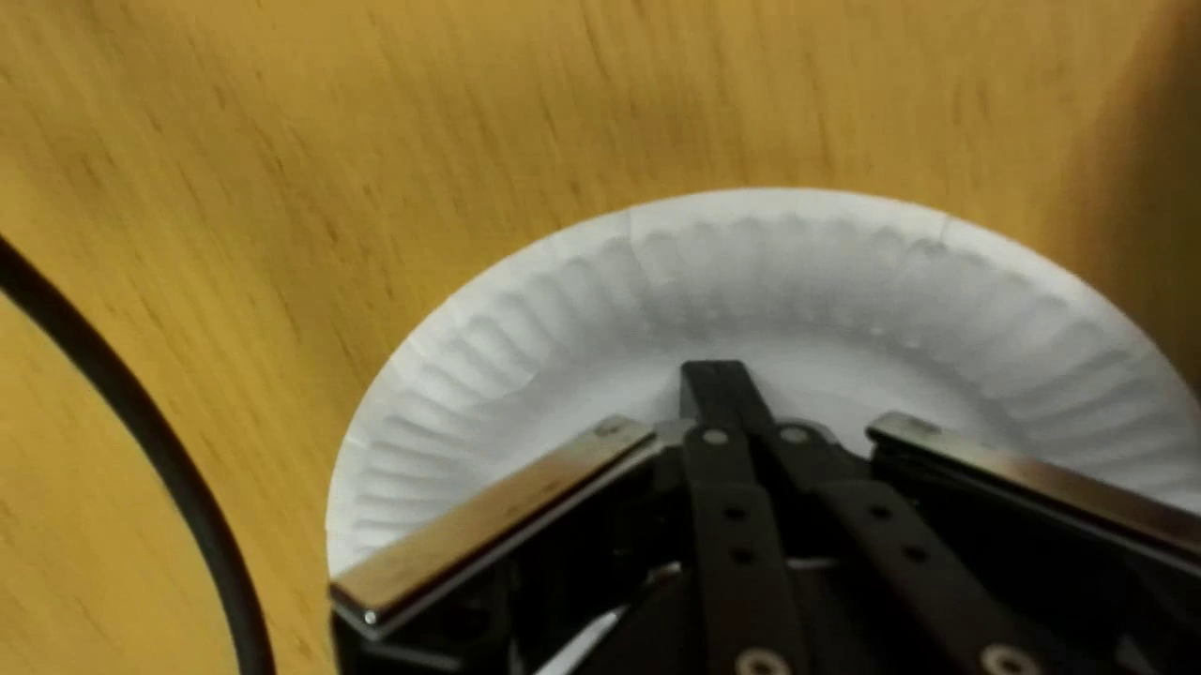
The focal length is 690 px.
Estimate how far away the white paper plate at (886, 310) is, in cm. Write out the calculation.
Physical size ~ 17.6 cm
Edge pixels: (366, 394), (1144, 336)
Apparent size = sqrt((1144 - 366)**2 + (394 - 336)**2) = 780 px
Depth = focal length * physical size / apparent size = 690 * 17.6 / 780 = 15.6 cm
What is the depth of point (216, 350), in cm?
18.8
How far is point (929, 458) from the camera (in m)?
0.116
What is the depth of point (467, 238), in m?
0.166
